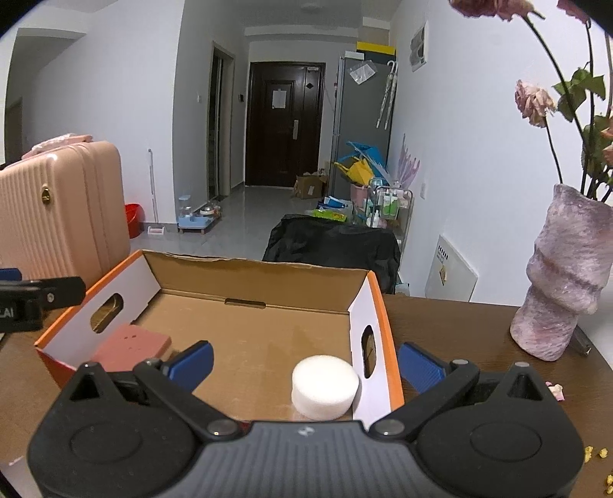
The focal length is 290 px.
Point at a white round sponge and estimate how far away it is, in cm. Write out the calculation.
Pixel: (324, 385)
Edge pixels: (291, 387), (359, 387)
Span in pixels = 359 - 291 = 68 px
Actual span ≈ 6.0 cm
Depth = focal length · actual span / span in pixels = 290 · 6.0 / 68 = 25.6 cm
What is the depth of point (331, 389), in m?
0.233
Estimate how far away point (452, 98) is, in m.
1.057
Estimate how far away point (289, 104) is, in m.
3.858
